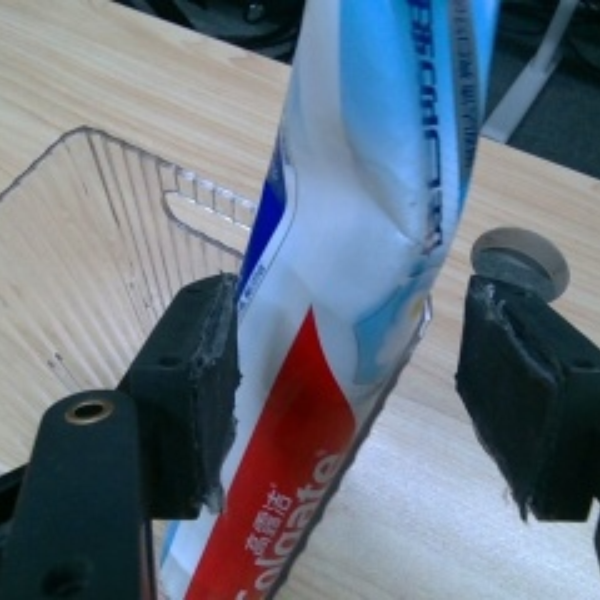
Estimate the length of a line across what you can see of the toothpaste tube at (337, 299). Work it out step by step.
Real size ≈ 3.4 cm
Edge pixels: (244, 275), (420, 321)
Size in the image = √((420 − 244)² + (321 − 275)²) = 182 px
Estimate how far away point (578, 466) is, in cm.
7.4
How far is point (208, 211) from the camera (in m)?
0.148
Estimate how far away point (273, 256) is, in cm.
10.5
